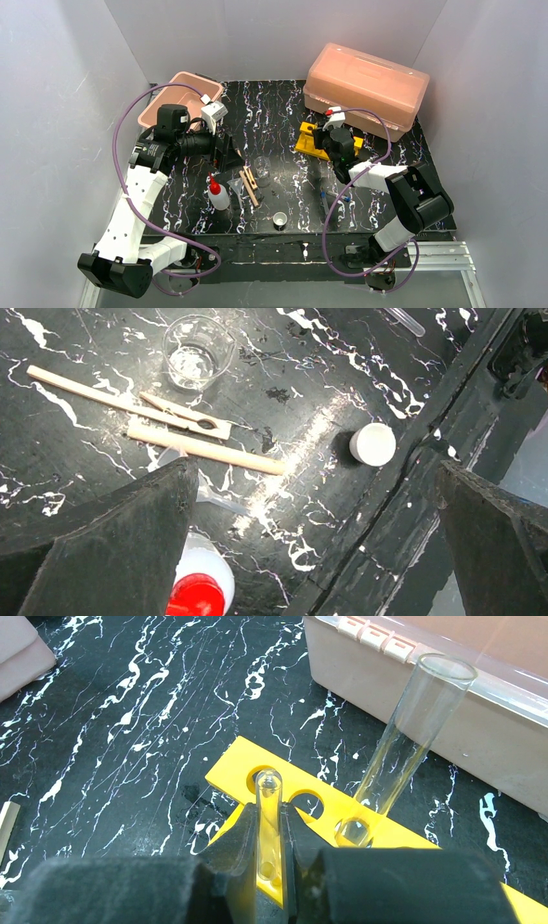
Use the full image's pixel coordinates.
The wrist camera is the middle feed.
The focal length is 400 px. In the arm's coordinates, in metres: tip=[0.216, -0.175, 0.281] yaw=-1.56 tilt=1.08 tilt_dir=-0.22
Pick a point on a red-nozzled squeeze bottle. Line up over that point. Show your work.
Red-nozzled squeeze bottle: at (198, 591)
Going straight down, the gripper lands at: (210, 475)
Gap right in the image ≈ -0.024 m
Gap up in the image ≈ -0.073 m
Image right, in the arm's axes = (cos(yaw), sin(yaw)) = (cos(-1.56), sin(-1.56)) = (0.011, -1.000)
Image up, in the arm's axes = (-sin(yaw), cos(yaw)) = (1.000, 0.011)
Move = gap right × image right + gap up × image up = -0.024 × (0.011, -1.000) + (-0.073) × (1.000, 0.011) = (-0.073, 0.023) m
Goal = tip + move = (0.216, -0.175) + (-0.073, 0.023) = (0.143, -0.152) m
Distance to move = √((-0.073)² + 0.023²) = 0.077 m
Already lined up (within 0.02 m)? 0.077 ≥ 0.02, so no
